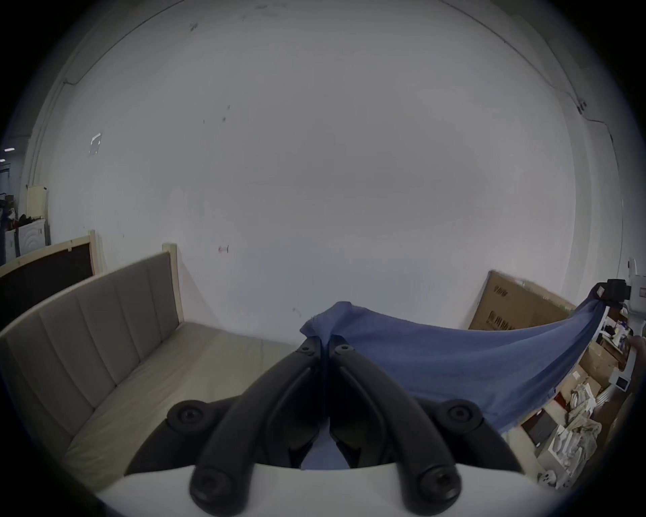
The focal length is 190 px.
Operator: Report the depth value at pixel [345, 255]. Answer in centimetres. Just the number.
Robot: 71.7
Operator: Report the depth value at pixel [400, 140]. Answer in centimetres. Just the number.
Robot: 60.7
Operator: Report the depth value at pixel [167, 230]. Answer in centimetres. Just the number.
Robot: 69.0
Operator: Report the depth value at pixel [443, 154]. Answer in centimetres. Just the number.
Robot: 61.1
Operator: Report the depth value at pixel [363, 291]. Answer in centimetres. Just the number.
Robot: 75.3
